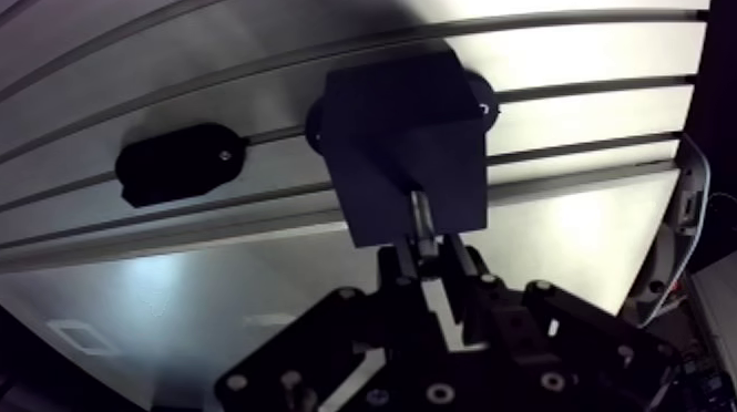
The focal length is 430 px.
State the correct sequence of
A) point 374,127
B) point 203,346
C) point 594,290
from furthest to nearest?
point 203,346, point 594,290, point 374,127

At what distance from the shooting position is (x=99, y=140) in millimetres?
261

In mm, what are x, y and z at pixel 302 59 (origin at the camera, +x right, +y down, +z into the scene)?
(-38, -85, 233)

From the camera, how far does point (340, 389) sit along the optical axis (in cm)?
51.1

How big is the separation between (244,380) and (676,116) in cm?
32.4

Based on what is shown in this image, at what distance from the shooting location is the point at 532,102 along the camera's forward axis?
0.822 feet

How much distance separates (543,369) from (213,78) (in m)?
0.236

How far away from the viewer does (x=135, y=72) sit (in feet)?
0.746

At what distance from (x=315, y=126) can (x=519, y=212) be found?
0.163 metres

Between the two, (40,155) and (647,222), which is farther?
(647,222)

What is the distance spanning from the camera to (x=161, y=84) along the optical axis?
235 mm

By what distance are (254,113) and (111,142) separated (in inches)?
4.51

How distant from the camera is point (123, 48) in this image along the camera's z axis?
21.4cm

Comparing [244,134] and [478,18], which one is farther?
[244,134]

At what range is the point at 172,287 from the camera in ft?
1.219

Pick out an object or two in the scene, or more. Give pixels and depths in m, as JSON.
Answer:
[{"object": "block", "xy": [396, 130], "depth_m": 0.186}, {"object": "bolt", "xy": [419, 210], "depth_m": 0.192}]

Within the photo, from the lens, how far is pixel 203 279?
1.187 ft

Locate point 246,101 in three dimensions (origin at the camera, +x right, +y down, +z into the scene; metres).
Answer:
(-0.074, -0.064, 0.248)
